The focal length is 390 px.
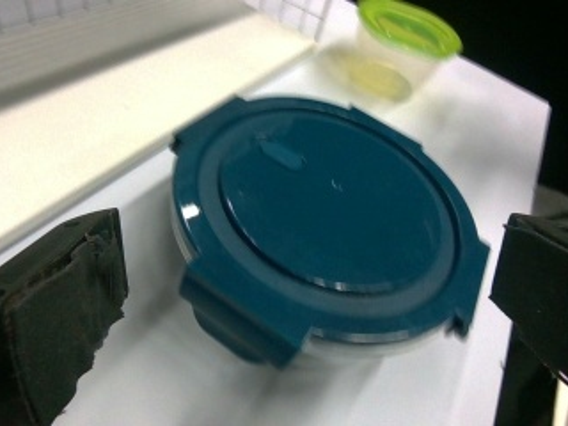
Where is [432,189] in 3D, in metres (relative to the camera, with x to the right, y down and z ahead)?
(0.077, -0.012, 0.203)

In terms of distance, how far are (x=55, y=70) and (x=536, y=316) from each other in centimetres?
31.2

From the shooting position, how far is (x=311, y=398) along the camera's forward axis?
0.186m

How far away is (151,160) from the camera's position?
0.257 meters

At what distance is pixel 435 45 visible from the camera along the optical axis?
36.8 centimetres

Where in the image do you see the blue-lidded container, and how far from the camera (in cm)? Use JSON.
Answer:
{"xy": [323, 220], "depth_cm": 16.9}

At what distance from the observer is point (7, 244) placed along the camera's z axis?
7.46 inches

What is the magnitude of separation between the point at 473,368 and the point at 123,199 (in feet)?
0.742

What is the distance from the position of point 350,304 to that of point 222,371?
0.256ft

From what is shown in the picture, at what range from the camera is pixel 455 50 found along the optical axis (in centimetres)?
35.7

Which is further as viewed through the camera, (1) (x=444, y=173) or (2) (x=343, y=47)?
(2) (x=343, y=47)

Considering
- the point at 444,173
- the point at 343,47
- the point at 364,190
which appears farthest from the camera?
the point at 343,47

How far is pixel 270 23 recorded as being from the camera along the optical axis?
40.1 centimetres

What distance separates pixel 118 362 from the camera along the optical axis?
0.173 meters

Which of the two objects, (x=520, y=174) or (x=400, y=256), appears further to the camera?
(x=520, y=174)

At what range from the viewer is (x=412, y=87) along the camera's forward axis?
38.2cm

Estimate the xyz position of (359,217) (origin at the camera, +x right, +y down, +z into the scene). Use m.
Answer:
(0.034, 0.002, 0.176)

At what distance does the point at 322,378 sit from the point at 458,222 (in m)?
0.103
